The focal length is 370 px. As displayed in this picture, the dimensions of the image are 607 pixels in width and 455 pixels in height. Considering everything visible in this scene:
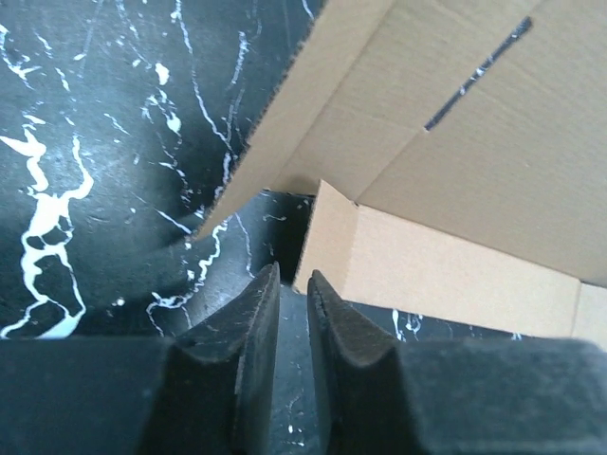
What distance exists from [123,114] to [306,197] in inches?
3.94

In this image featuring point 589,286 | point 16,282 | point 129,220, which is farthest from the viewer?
point 589,286

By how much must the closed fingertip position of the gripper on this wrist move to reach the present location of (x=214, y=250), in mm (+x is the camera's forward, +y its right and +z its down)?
(31, -38, -9)

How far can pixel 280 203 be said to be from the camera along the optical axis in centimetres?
20.0

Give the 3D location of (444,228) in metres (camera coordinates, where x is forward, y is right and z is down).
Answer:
(0.258, 0.103, -0.001)

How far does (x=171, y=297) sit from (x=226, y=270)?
0.029m

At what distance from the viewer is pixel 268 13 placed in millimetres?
193

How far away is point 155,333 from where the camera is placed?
16.5 cm

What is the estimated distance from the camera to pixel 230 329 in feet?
0.277

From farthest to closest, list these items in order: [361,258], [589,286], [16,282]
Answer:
[589,286]
[361,258]
[16,282]

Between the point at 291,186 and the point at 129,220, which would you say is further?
the point at 291,186

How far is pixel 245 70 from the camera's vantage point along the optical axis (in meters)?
0.186

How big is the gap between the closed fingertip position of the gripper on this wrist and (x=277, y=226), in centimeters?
5.4

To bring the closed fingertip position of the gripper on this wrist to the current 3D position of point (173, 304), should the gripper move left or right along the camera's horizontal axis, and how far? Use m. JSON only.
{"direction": "left", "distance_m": 0.055}

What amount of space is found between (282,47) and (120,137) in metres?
0.098

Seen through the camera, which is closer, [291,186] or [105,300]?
[105,300]

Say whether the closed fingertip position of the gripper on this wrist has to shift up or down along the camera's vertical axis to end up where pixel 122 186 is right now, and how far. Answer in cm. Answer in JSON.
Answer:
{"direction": "up", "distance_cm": 3.7}

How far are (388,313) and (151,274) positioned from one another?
155mm

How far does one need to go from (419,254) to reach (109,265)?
0.190m

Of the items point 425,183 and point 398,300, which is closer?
point 425,183

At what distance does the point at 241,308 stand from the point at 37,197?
0.326 feet

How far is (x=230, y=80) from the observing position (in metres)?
0.182

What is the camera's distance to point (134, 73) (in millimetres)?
158

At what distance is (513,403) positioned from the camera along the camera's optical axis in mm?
30

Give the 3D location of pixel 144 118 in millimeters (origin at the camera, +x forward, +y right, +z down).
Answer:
(161, -66, -48)

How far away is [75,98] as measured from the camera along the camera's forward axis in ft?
0.479

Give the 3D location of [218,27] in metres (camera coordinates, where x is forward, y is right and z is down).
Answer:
(0.178, -0.038, -0.097)
